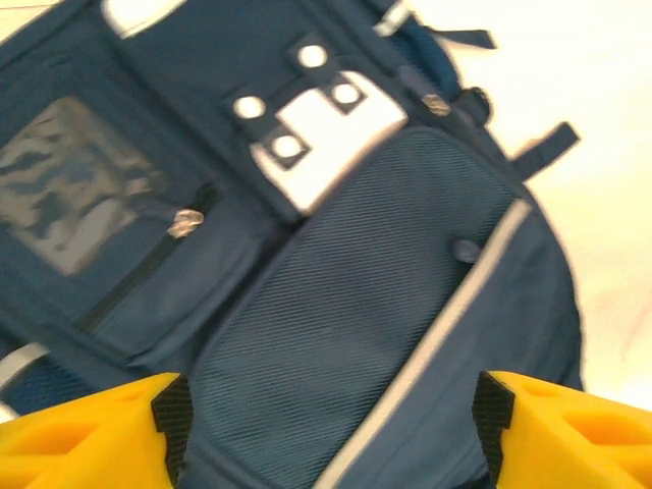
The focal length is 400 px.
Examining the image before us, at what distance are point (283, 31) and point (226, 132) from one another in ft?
0.307

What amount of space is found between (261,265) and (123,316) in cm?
8.1

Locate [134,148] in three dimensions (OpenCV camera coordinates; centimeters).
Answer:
(-11.3, -5.7, 23.6)

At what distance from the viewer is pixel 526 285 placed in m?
0.268

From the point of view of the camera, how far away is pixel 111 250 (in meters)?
0.227

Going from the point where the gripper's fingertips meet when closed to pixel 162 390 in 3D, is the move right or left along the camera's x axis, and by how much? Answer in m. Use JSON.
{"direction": "left", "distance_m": 0.035}

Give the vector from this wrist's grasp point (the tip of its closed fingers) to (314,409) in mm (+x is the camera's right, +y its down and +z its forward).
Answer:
(-9, 59, 133)

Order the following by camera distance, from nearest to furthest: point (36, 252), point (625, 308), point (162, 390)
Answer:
point (162, 390) < point (36, 252) < point (625, 308)

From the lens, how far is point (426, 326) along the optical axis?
251 millimetres

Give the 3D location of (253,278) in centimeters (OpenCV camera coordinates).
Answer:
(-4.3, 2.0, 23.5)

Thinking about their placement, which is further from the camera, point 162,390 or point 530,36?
point 530,36

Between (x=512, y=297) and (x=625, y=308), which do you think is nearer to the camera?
(x=512, y=297)

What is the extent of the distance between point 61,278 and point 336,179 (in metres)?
0.170

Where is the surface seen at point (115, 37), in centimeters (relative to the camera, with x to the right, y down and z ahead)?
(-12.7, -12.5, 23.9)

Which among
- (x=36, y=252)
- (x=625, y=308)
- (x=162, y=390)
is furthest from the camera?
(x=625, y=308)

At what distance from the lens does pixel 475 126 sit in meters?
0.309

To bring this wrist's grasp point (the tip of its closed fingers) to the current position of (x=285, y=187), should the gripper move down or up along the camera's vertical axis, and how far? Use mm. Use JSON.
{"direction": "up", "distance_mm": 70}

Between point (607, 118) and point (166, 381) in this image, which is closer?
point (166, 381)

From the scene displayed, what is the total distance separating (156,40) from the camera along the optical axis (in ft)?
0.808

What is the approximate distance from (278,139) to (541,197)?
0.878 ft

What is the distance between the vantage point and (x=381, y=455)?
0.755ft

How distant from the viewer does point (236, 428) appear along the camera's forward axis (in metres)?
0.216

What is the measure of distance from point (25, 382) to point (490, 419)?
247 mm

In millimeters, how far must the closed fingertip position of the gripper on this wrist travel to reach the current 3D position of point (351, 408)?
153

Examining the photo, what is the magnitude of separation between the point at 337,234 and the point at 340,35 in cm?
15.4

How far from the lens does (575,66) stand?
0.433 metres

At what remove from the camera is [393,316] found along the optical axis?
24.7 centimetres
